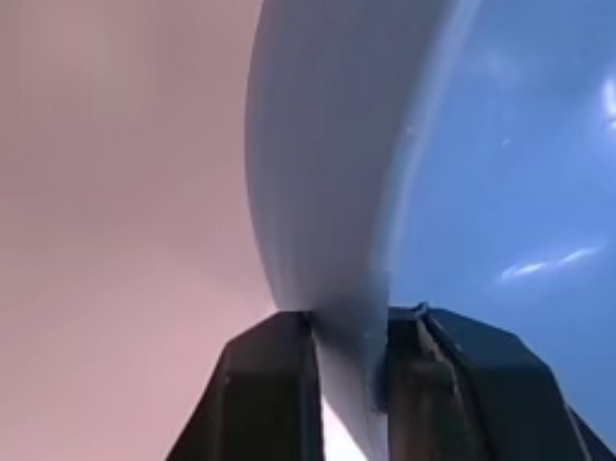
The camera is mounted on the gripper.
Input: From this vantage point, how far off is point x=98, y=84 in inches?
Output: approx. 6.1 in
Input: Please give distance of point x=445, y=65 from point x=579, y=307. I need it in inches.
Output: approx. 4.6 in
Input: Is point x=379, y=440 out past 1.7 in from the camera?
Output: yes
